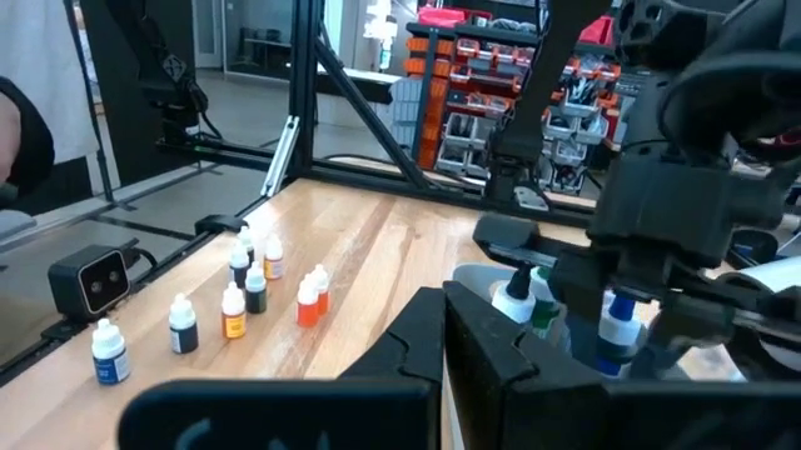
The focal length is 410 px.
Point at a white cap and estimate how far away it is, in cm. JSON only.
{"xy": [232, 295], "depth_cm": 32.5}
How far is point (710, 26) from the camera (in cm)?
20.5
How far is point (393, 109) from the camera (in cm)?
268.4
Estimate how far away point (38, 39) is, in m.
1.836
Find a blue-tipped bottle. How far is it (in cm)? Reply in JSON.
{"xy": [621, 325], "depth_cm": 25.8}
